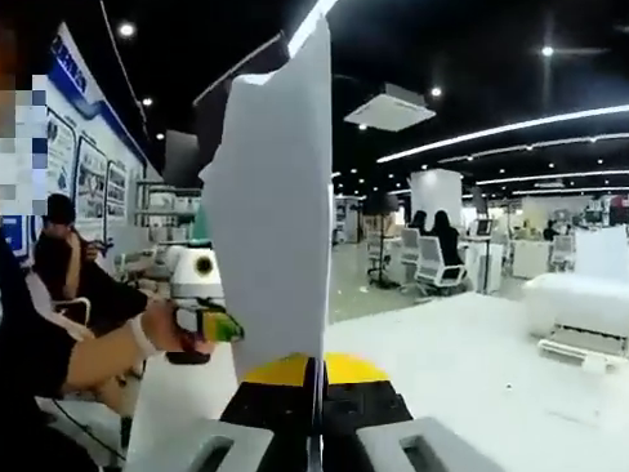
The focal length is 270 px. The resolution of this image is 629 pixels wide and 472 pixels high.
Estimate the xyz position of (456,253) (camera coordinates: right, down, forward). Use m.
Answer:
(1.686, 0.211, 2.906)

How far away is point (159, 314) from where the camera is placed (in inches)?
12.47

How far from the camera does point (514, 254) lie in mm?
4368

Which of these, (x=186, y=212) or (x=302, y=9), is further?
(x=186, y=212)

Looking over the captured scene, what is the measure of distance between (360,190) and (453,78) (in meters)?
3.254

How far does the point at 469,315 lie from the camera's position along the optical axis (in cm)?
75.8

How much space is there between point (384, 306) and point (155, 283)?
3.320 m

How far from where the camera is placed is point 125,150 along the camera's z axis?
347.6 cm

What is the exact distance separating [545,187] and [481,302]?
611.6 centimetres

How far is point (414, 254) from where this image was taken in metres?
3.434

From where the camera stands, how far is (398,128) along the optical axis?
12.035 ft

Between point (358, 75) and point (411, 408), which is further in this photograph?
point (358, 75)

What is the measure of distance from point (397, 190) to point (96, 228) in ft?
18.354

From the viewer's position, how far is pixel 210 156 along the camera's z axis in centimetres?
103.3

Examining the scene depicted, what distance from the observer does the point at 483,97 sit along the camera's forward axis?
2786mm

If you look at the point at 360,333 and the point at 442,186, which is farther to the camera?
the point at 442,186

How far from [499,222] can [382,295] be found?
3537mm

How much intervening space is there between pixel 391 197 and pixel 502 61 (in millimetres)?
3108

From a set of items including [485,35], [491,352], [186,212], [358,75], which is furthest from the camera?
[186,212]

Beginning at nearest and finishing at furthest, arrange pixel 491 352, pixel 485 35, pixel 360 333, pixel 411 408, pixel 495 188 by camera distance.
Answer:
pixel 411 408 → pixel 491 352 → pixel 360 333 → pixel 485 35 → pixel 495 188

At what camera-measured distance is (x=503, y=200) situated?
5.195m

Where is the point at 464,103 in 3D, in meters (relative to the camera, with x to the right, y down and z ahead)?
(2.125, -1.859, 3.085)

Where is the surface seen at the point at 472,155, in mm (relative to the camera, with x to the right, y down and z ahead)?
(3334, -1689, 4863)
